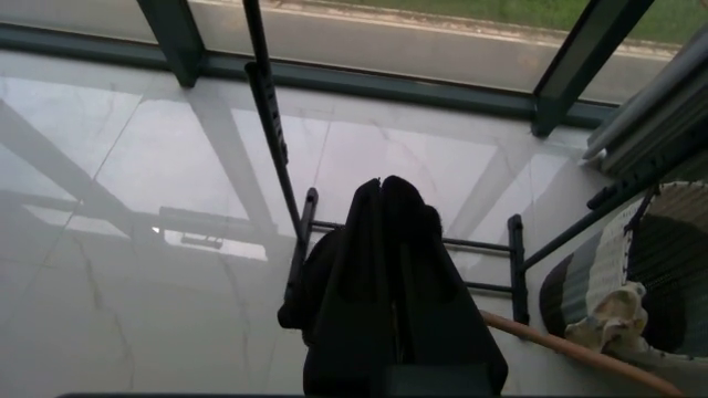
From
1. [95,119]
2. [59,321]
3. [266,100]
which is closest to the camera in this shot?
[266,100]

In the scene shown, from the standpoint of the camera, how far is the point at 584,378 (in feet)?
3.422

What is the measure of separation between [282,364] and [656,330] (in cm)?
105.6

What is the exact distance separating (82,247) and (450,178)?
4.095 ft

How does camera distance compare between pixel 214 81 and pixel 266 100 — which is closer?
pixel 266 100

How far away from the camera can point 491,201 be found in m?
1.281

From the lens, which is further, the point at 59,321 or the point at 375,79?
the point at 375,79

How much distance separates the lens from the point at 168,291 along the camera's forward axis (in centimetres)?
108.1

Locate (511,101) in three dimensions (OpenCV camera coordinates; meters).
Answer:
(0.636, -0.395, 1.425)

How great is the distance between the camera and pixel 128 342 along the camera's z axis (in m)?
1.004

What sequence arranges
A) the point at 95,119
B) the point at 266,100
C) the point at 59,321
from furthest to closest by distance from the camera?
the point at 95,119, the point at 59,321, the point at 266,100

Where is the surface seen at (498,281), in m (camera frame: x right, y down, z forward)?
(0.469, 0.261, 1.149)

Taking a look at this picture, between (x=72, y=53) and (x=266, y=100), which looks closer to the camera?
(x=266, y=100)

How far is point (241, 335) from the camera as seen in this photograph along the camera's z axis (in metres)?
1.037

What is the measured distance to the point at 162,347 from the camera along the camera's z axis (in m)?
1.002

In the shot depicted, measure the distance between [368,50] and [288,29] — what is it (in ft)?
1.014

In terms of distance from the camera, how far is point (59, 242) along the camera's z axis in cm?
112.8

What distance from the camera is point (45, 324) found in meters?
1.014

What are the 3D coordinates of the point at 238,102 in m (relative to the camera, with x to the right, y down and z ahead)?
(-0.445, -0.385, 1.409)

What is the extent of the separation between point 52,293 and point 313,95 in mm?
1088

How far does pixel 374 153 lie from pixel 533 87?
0.696 metres

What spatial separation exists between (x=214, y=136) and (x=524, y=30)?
115.7 centimetres

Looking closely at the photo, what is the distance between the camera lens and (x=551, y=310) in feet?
3.339
